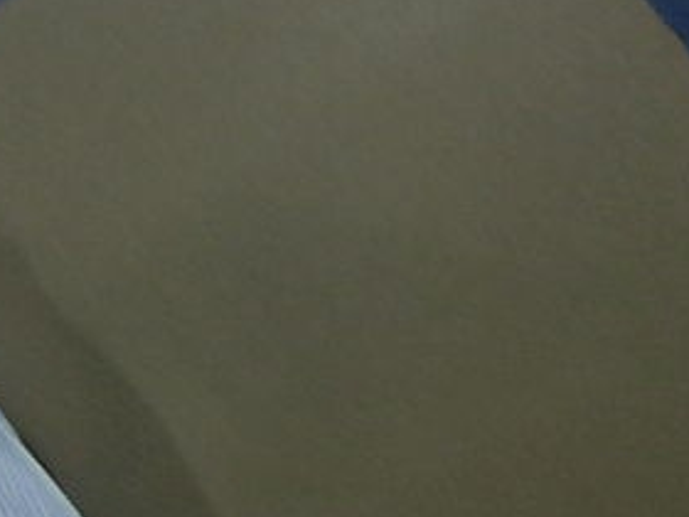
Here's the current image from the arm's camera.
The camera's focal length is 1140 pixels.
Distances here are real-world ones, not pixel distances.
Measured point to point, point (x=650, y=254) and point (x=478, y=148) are 4 centimetres apart.
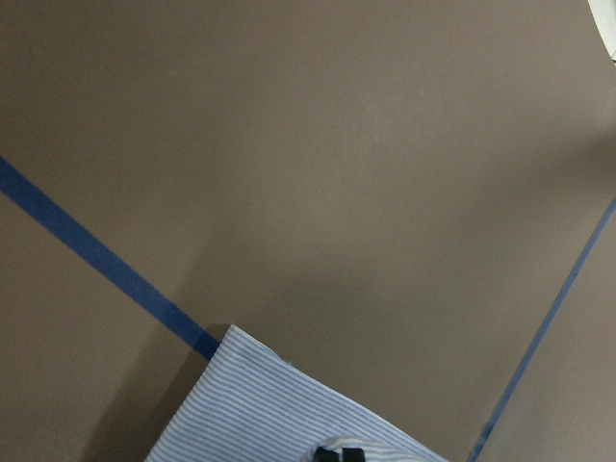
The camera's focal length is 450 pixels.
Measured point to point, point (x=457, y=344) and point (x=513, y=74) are 20 centimetres apart.
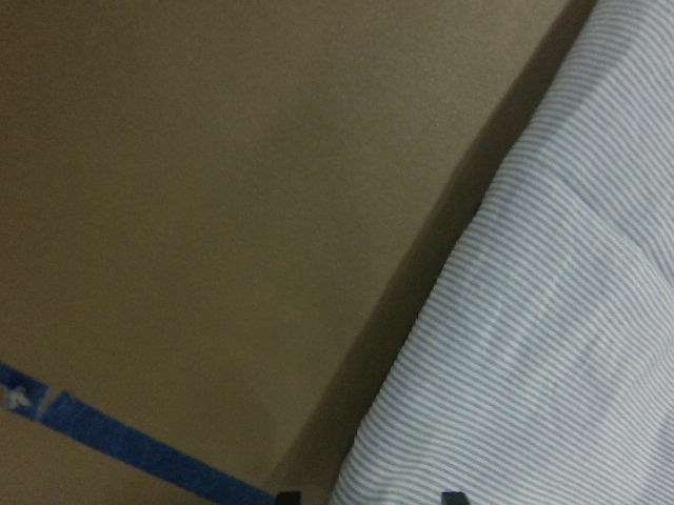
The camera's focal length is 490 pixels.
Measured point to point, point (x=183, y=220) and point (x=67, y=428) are 6 centimetres apart.
